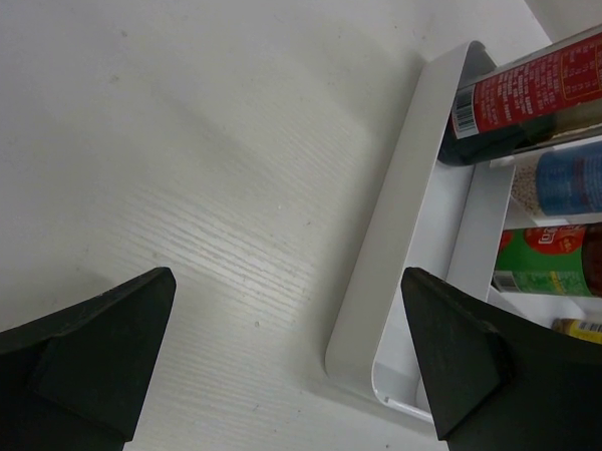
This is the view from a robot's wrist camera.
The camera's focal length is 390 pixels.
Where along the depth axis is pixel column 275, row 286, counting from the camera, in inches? 9 in
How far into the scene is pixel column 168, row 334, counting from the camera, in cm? 19 cm
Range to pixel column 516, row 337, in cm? 8 cm
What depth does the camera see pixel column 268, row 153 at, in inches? 9 in
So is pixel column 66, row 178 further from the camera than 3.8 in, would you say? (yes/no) yes
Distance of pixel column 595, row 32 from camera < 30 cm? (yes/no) yes
